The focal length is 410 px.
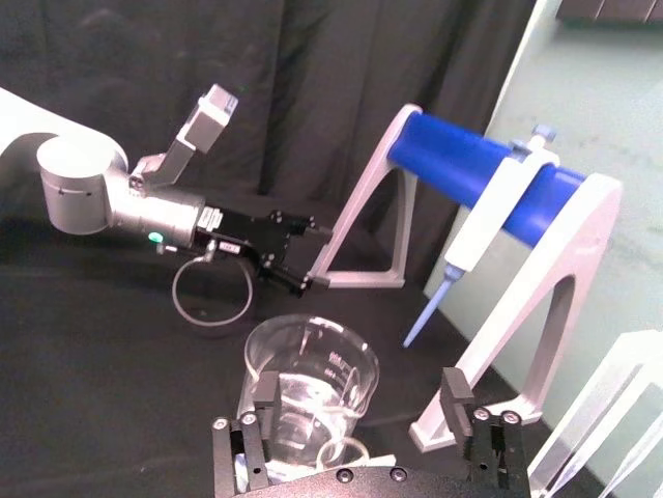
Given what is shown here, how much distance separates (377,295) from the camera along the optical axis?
63.5 cm

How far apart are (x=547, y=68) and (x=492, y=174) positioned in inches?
22.82

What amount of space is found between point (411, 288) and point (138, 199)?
1.455 ft

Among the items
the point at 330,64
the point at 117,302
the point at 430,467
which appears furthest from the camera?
the point at 330,64

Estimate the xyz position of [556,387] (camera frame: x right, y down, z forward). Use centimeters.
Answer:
(43.7, 26.6, 78.3)

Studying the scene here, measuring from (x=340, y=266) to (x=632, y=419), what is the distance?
539 mm

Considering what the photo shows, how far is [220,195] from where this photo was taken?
2.785 ft

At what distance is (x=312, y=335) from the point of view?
1.065ft

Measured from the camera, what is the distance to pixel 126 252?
556 mm

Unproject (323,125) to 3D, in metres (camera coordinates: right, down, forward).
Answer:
(-0.015, -0.266, 0.869)

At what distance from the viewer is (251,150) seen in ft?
2.76

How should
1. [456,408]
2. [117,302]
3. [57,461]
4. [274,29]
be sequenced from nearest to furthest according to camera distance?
[456,408], [57,461], [117,302], [274,29]

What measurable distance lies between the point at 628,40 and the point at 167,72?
79.7cm

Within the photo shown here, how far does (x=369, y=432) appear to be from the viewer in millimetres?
407

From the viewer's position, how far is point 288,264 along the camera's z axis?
65.1 centimetres

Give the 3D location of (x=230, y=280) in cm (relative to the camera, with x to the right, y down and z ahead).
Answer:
(-13.7, 4.2, 55.7)

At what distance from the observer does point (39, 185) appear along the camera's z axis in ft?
2.16

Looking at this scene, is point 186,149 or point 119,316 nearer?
point 186,149

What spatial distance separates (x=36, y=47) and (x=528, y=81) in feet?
3.04

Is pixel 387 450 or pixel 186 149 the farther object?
pixel 387 450

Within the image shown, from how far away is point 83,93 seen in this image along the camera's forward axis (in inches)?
28.49

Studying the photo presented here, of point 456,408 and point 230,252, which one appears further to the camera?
point 230,252

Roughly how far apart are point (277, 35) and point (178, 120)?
245 millimetres
